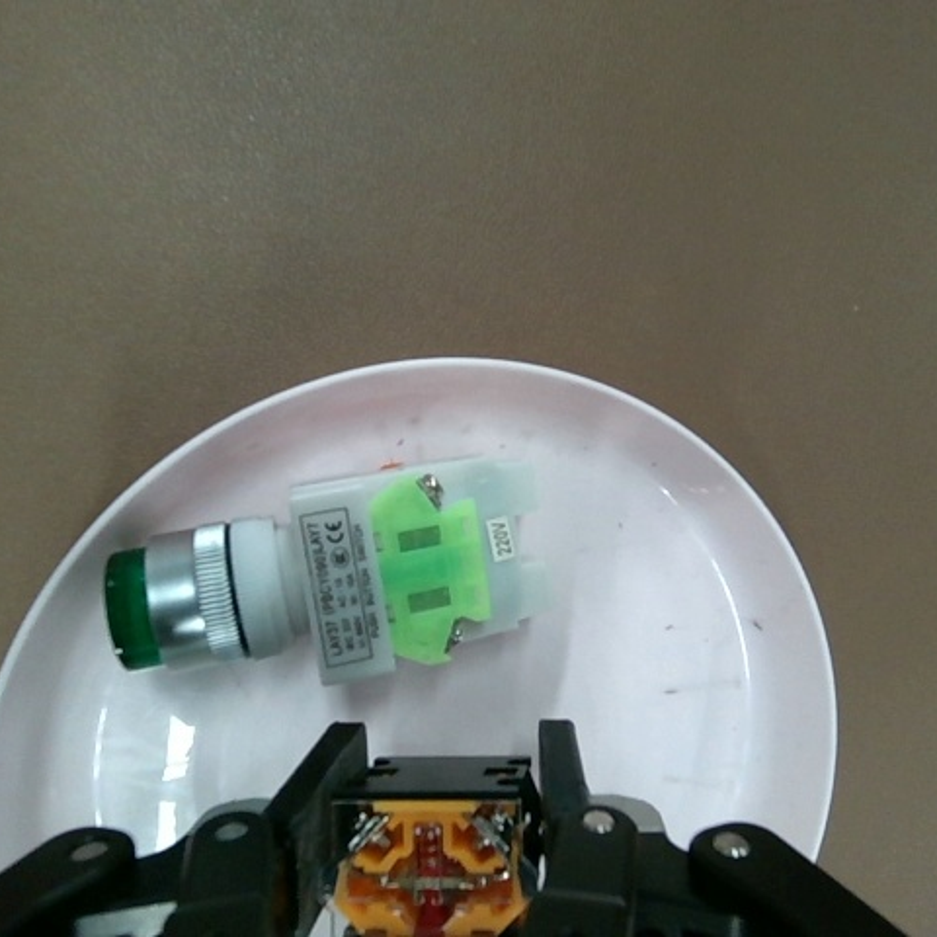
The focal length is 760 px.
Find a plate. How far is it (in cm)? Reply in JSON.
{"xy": [678, 643], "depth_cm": 18.7}
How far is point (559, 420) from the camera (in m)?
0.169
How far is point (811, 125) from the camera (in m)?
0.187
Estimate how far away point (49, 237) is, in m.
0.146
